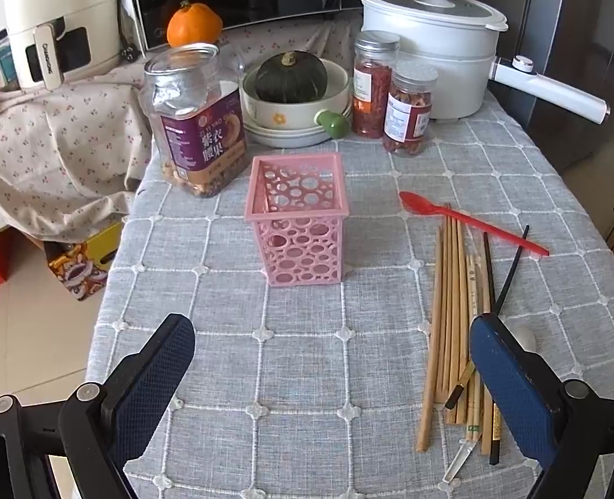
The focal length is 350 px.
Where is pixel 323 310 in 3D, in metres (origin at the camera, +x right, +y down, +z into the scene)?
(0.015, 0.056, 0.316)

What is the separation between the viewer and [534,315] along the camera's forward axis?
11.34 inches

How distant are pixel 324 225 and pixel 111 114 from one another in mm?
490

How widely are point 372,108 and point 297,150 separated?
118 millimetres

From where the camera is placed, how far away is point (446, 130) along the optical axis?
49.0cm

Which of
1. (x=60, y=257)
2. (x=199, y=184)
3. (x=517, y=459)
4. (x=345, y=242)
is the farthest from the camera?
(x=60, y=257)

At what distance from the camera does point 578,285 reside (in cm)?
30.0

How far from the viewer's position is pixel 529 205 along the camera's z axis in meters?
0.384

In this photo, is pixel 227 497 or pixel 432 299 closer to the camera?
pixel 227 497

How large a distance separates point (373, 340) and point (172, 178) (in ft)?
1.021

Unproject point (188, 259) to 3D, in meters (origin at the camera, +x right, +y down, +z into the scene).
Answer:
(-0.127, 0.012, 0.359)

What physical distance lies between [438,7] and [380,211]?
33.7 cm

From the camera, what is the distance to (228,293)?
333mm

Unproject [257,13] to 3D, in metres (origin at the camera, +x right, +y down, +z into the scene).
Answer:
(-0.099, -0.421, 0.524)

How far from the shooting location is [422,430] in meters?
0.234

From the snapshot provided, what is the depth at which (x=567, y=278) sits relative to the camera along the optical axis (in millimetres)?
309

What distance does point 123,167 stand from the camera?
61.3 centimetres

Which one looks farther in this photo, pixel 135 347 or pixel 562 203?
pixel 562 203

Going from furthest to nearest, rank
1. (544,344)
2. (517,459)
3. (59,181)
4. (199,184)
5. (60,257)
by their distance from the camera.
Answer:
1. (60,257)
2. (59,181)
3. (199,184)
4. (544,344)
5. (517,459)

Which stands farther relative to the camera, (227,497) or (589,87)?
(589,87)

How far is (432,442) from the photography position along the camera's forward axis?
0.230 m

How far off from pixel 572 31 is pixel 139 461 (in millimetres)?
894

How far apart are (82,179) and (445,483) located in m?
0.713
